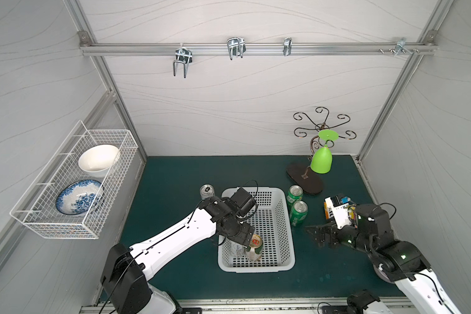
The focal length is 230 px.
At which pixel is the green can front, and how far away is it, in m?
(299, 209), 0.910 m
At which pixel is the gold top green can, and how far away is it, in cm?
(255, 244), 80.1 cm
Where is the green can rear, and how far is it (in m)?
(295, 193), 0.960 m
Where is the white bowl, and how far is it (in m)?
(99, 163), 0.704 m
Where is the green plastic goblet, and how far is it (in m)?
(321, 163), 0.940 m
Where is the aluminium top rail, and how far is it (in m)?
(388, 47), 0.819 m
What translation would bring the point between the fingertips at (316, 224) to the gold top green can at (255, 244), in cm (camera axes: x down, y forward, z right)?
8.8, 7.2, -19.0
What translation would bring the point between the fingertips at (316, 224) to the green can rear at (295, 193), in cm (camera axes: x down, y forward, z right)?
-8.4, 23.1, -1.4
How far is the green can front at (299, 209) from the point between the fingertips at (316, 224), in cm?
18.3
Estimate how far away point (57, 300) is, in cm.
67.2
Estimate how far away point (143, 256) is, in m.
0.44
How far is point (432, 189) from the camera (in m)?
0.81
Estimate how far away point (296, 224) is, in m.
0.97
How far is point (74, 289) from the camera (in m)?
0.74
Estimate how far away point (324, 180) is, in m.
1.14
